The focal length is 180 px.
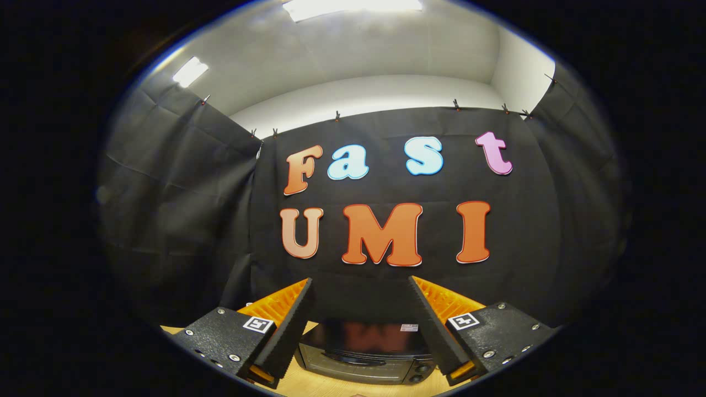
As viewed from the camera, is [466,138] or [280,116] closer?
[466,138]

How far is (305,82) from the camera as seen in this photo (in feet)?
6.656

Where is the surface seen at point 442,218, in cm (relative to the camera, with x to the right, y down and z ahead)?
(33.1, 5.6, 66.7)

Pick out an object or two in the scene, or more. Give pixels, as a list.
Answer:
- light wooden table (309,384)
- dark handle bar (358,360)

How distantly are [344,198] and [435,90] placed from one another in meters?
2.154

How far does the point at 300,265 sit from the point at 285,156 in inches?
29.32

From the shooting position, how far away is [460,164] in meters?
0.699

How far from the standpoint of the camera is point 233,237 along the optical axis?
84.6cm

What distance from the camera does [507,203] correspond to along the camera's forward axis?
58.7 centimetres

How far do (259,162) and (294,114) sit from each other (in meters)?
1.439

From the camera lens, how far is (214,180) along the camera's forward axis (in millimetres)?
784

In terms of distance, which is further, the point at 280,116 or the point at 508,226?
the point at 280,116

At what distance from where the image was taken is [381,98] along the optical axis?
5.944ft

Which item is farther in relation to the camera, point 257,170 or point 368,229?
point 257,170

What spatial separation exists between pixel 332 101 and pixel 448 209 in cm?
214.2

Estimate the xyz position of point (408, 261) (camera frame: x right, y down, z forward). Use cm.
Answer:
(19.5, 24.9, 66.0)

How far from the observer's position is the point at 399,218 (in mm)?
718

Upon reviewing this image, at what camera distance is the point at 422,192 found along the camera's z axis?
0.722 m
